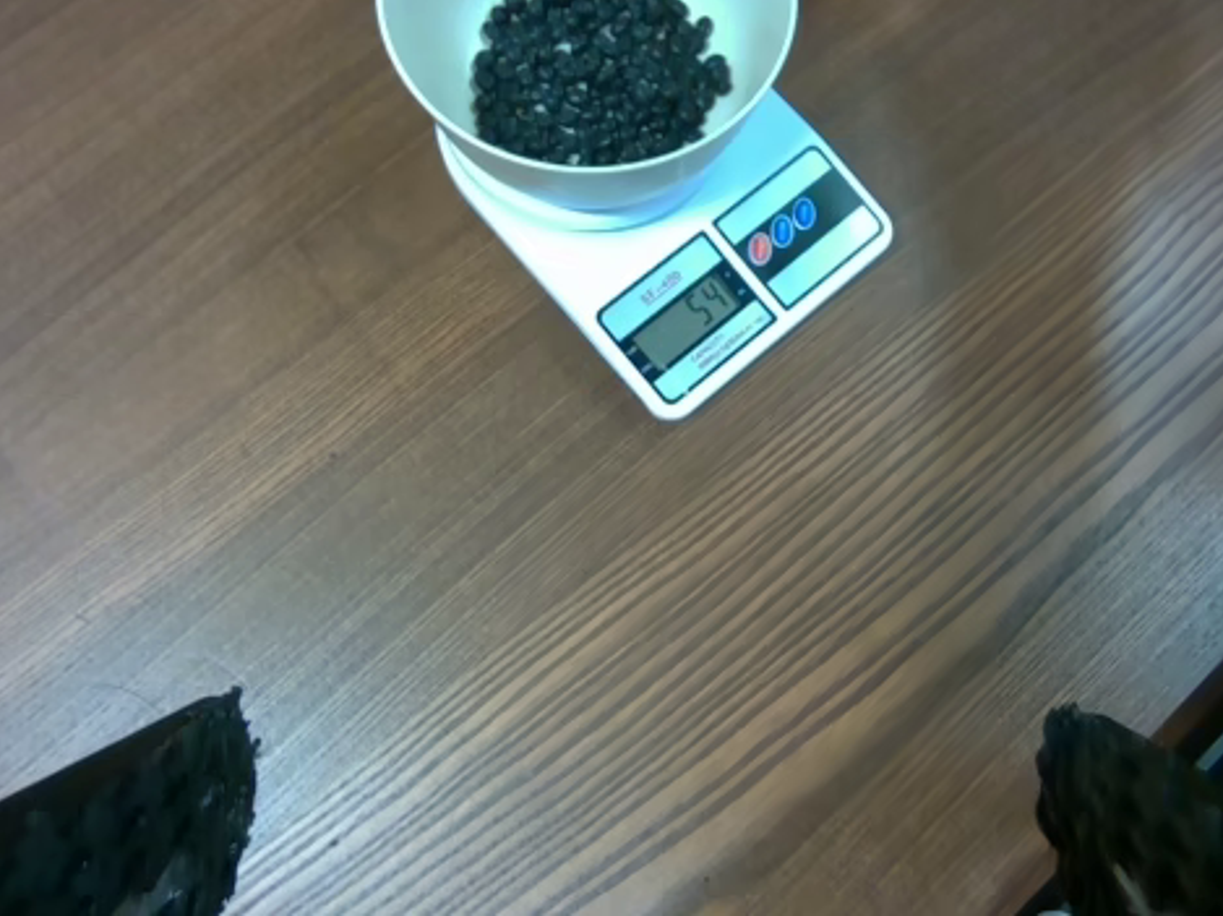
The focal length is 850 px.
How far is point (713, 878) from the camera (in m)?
0.364
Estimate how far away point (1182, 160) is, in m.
0.445
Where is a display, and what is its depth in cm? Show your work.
Pixel: (705, 306)
Edges: (644, 356), (729, 287)
Size in pixels = √((729 − 644)² + (356 − 287)²) = 109 px
Physical size ≈ 5.2 cm
Distance from the camera = focal length × physical size / size in pixels = 850 × 5.2 / 109 = 40.6 cm
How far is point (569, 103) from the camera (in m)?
0.381
